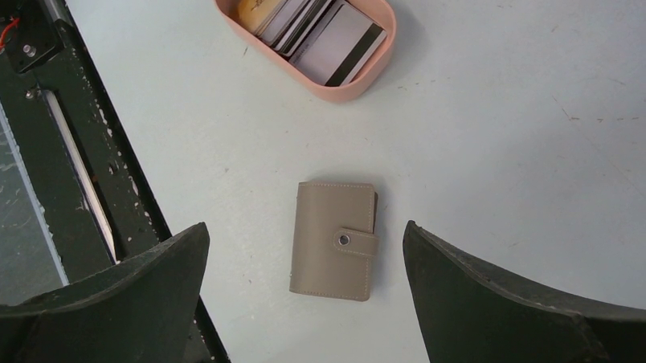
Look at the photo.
(1) Is the target, the card holder at column 334, row 241, left or right of where the fingers are? Format: JSON
Solution: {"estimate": "right"}
(2) Is the arm bases at column 69, row 161 inside 0.2 m of the manipulator's finger tips? Format: JSON
Solution: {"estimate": false}
(3) how far do I still have to push forward to be even with the card holder at column 334, row 241
Use m. Format: JSON
Solution: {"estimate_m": 0.080}
